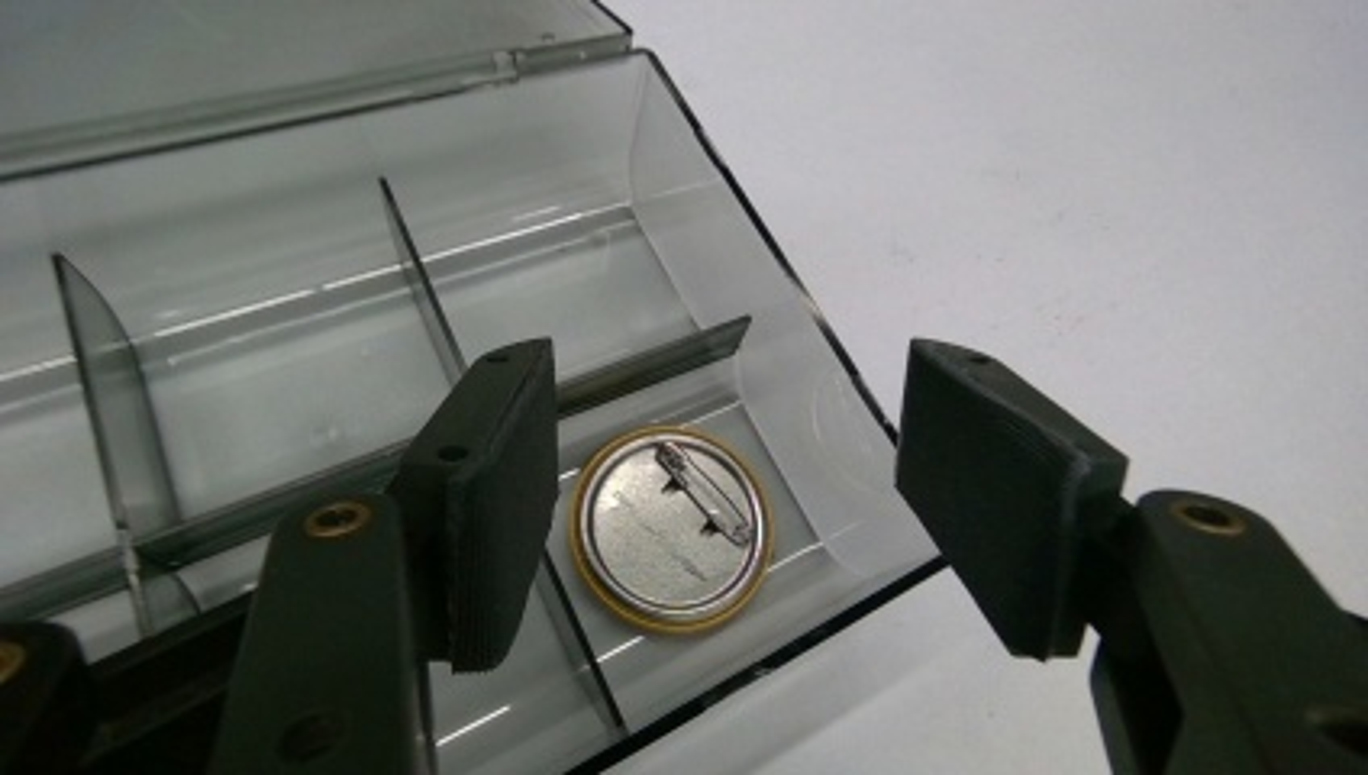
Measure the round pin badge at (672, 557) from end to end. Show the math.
Real size ≈ 4.4 cm
Endpoints: (672, 427), (672, 631)
Size in pixels = 631 − 427 = 204 px
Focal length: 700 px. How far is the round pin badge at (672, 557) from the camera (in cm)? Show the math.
Distance = focal length × real size / size in pixels = 700 × 4.4 / 204 = 15.1 cm
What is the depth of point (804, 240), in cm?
19.7
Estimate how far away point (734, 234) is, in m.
0.14
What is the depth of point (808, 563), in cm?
15.7
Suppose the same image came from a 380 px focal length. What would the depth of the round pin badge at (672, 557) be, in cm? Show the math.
Distance = focal length × real size / size in pixels = 380 × 4.4 / 204 = 8.2 cm
